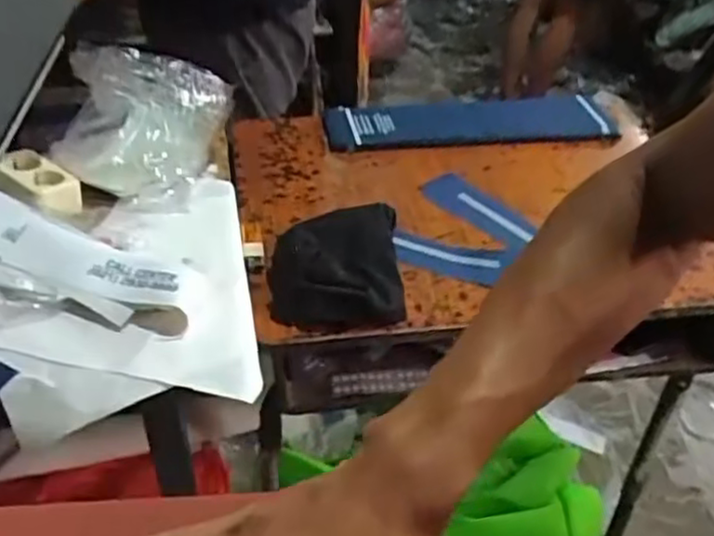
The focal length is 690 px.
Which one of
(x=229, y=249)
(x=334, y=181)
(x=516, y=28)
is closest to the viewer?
(x=229, y=249)

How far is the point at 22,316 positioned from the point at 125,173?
21.5 centimetres

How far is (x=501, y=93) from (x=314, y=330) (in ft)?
6.39

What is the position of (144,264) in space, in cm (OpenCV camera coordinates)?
(-20.5, -0.3, 66.3)

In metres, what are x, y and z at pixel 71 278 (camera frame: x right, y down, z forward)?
(-0.271, 0.010, 0.650)

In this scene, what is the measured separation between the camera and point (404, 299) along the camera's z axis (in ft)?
2.40

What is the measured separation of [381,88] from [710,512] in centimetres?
189.0

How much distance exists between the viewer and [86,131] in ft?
2.79

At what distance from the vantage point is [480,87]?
2620 millimetres

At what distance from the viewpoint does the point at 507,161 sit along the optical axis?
3.092 feet

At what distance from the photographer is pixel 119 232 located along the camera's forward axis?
722 millimetres

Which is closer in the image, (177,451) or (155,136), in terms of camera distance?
(155,136)

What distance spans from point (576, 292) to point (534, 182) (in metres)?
0.54

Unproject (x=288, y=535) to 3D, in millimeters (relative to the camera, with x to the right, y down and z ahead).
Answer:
(-33, 130, 336)

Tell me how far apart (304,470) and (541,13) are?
183.4 centimetres

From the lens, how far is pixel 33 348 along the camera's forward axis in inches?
23.64

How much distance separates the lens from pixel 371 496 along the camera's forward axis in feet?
1.10

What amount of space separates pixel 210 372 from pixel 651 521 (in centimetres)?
101.9

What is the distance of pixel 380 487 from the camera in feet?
1.11

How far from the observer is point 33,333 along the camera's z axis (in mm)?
614

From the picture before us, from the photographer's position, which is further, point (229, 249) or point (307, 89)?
point (307, 89)

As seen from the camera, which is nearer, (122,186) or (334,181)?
(122,186)

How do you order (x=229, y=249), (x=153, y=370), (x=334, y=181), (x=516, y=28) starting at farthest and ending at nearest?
(x=516, y=28) → (x=334, y=181) → (x=229, y=249) → (x=153, y=370)
